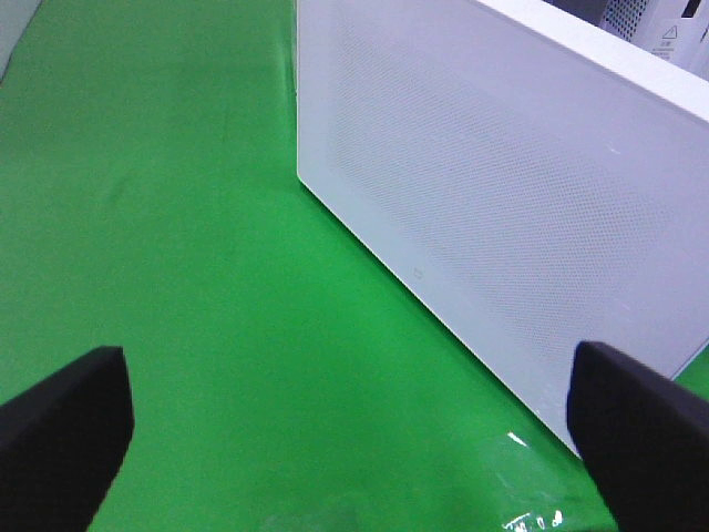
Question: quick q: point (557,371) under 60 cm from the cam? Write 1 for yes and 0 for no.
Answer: 1

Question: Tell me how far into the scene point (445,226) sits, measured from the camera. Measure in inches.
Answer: 15.1 in

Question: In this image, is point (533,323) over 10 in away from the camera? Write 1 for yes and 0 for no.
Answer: 1

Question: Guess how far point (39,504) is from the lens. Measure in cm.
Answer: 8.7 cm

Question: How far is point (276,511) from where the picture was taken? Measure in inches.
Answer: 13.8 in

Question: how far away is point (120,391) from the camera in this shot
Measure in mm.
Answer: 115 mm

